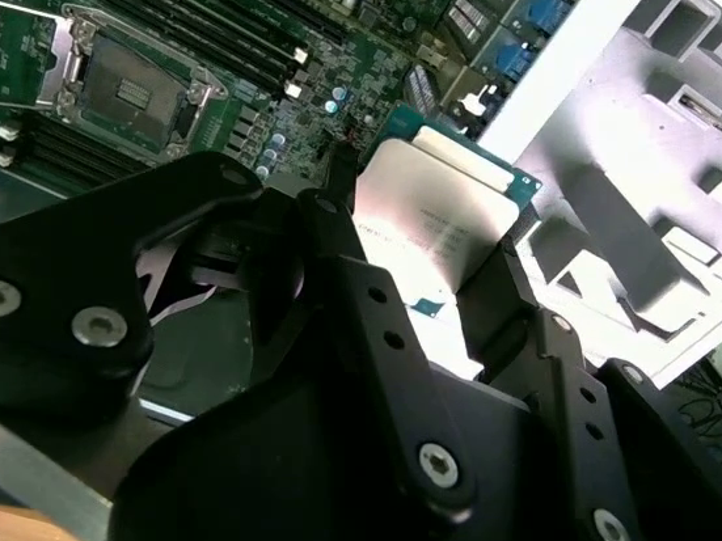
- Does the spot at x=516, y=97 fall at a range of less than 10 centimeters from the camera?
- No
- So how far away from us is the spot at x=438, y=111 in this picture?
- 22.0 centimeters
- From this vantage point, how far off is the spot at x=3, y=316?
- 6.4 centimeters
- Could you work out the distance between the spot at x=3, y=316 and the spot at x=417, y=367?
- 5.6 centimeters
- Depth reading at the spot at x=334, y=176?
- 14.1 centimeters
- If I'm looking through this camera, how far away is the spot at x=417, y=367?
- 8.1 centimeters
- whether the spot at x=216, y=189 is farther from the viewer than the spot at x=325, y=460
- Yes
